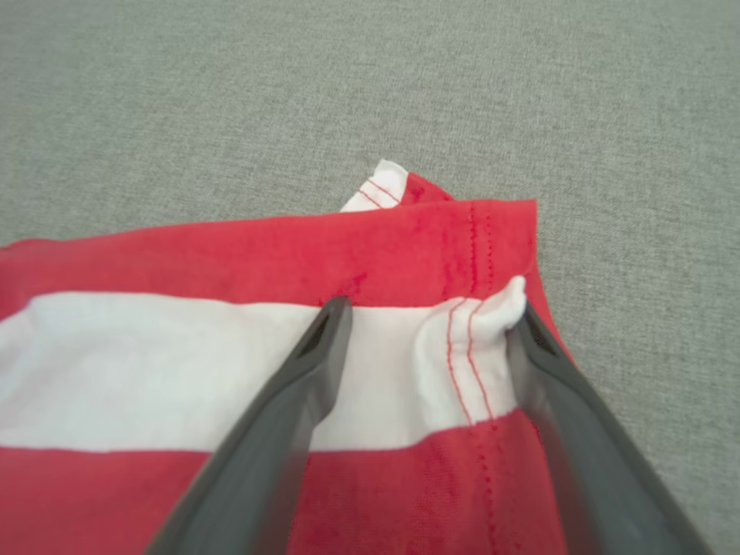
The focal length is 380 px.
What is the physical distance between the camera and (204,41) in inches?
8.02

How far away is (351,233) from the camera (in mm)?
131

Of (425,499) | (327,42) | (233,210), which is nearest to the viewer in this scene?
(425,499)

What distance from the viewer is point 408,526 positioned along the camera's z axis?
10.4cm

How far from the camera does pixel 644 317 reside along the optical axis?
115mm

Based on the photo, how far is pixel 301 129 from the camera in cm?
16.6

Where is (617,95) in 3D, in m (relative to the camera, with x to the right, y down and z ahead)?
(0.106, -0.078, 0.151)

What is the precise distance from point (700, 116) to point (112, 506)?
0.835 feet

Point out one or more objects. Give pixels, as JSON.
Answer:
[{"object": "stitched hem", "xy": [469, 346]}]

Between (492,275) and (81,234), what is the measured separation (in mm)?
161

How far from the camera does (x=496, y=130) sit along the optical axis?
0.497 ft

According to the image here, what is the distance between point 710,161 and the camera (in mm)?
132

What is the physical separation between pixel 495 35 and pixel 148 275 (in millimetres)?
185

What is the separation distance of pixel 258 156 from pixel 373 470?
0.127 meters

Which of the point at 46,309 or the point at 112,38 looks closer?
the point at 46,309

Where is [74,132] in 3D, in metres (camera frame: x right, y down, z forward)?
(-0.138, -0.068, 0.188)

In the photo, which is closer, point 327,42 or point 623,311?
point 623,311

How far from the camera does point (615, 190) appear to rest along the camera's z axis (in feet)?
0.437
